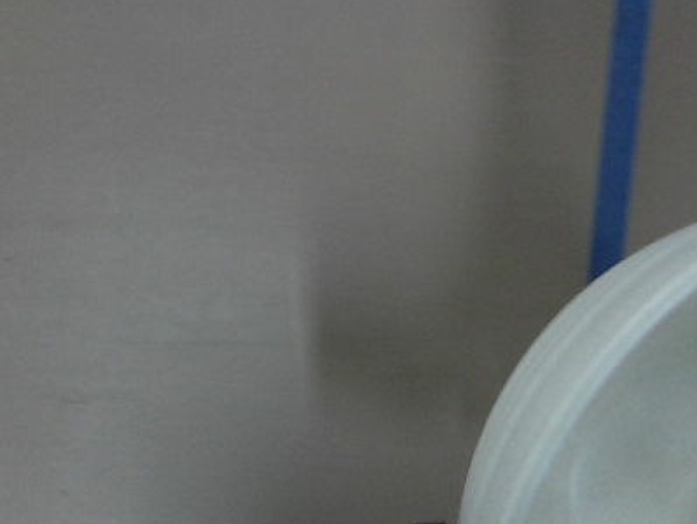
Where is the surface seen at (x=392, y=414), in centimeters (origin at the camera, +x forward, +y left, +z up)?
(25.1, -1.4, -4.7)

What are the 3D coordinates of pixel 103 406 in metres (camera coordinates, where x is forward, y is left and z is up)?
(0.251, 0.073, -0.044)

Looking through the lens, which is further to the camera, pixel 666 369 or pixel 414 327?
pixel 414 327

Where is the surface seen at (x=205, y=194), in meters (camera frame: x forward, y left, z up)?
(0.241, 0.041, 0.019)

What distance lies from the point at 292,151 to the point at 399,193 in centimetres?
3.3

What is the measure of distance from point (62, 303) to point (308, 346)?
0.073 meters

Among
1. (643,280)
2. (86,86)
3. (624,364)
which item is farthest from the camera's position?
(86,86)

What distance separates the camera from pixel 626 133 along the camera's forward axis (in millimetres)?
238

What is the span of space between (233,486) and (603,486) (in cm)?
11.7

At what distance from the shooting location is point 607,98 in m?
0.237

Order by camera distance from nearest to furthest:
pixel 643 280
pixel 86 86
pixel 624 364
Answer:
pixel 643 280 → pixel 624 364 → pixel 86 86

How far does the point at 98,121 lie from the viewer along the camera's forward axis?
238 millimetres

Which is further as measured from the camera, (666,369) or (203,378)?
(203,378)

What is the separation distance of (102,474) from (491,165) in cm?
15.1

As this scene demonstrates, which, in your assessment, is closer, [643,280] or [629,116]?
[643,280]

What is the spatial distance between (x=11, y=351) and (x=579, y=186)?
0.575 ft

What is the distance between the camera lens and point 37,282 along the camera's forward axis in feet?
0.804

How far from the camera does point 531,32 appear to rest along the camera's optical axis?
23.4cm

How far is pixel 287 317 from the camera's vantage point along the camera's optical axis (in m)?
0.247

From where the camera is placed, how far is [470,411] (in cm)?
25.1

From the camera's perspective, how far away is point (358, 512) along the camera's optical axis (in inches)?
10.08

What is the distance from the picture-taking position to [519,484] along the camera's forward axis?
0.450 feet

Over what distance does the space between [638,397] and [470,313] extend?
0.226 feet
